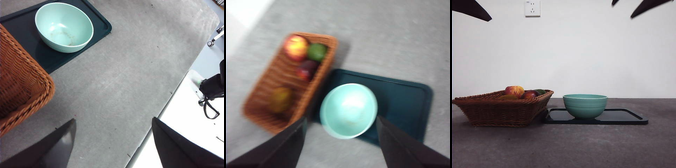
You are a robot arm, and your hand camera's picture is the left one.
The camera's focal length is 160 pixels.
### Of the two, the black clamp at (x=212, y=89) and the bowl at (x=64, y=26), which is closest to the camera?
The bowl is closer to the camera.

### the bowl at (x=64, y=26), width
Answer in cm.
12.1 centimetres

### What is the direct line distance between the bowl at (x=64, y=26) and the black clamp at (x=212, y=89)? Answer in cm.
Close to 44.7 centimetres.

